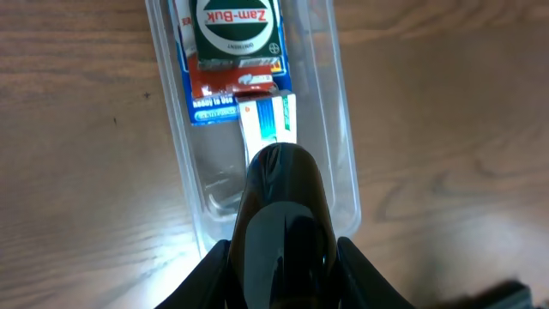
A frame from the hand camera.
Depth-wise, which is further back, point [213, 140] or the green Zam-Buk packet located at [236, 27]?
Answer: point [213, 140]
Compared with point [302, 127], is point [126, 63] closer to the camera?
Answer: Yes
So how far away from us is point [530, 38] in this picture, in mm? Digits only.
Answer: 404
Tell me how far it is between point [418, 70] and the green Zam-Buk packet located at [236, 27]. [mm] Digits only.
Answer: 261
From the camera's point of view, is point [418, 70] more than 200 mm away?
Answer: Yes
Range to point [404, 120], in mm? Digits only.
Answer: 353
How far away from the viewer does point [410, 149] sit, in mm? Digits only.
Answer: 359
